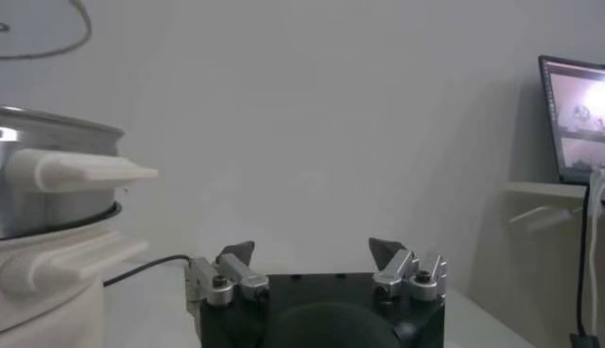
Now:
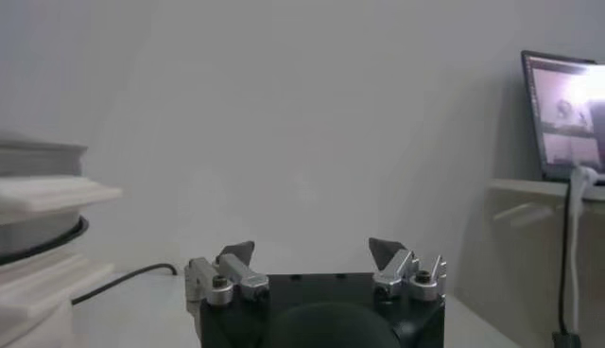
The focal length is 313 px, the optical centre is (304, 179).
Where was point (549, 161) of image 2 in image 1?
[567, 164]
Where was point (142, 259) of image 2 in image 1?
[160, 250]
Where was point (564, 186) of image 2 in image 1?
[583, 189]
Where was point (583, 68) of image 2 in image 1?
[600, 74]
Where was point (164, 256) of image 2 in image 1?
[179, 249]
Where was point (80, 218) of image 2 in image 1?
[115, 202]
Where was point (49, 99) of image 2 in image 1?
[79, 93]
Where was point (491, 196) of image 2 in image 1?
[506, 198]
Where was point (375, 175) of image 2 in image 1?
[391, 175]
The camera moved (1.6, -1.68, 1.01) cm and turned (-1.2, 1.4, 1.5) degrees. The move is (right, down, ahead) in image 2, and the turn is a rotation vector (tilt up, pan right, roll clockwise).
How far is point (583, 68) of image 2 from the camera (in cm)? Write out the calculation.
In image 1: (600, 74)
Lens distortion: small
Without the rotation = (600, 74) rotated by (1.2, -1.4, -1.5) degrees = (585, 62)
Parallax in y = 62 − 68 = -6 px, too small to triangulate
Depth ≈ 60.5 cm
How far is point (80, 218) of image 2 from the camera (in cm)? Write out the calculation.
In image 1: (115, 202)
Lens distortion: small
Without the rotation = (115, 202) rotated by (1.2, -1.4, -1.5) degrees = (105, 201)
Parallax in x = 105 − 80 = 25 px
Pixels from centre = 105 − 304 = -199 px
Depth = (focal length × move right − pixels from centre × move ahead) ÷ parallax = (313 × 1.6 − (-199) × 1.01) ÷ 25 = (500.8 − (-200.99)) ÷ 25 = 701.79 ÷ 25 = 28.1 cm
